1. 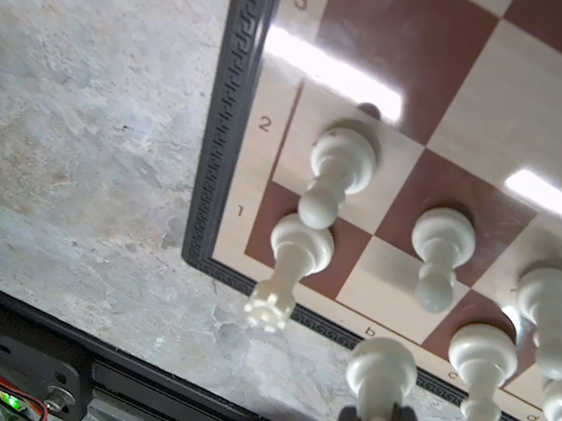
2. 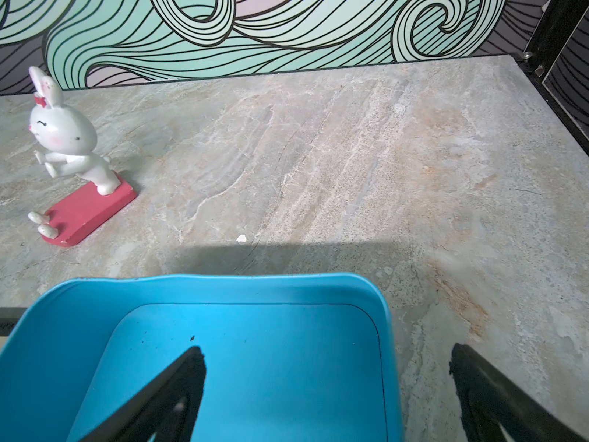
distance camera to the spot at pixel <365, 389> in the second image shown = 14 centimetres
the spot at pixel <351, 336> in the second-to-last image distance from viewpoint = 15 centimetres
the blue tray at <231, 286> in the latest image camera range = 15 centimetres
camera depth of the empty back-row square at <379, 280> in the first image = 12 centimetres
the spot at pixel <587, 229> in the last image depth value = 16 centimetres
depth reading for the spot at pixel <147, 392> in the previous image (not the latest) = 26 centimetres
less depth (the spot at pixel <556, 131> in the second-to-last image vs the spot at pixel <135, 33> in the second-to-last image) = the spot at pixel <556, 131> in the second-to-last image
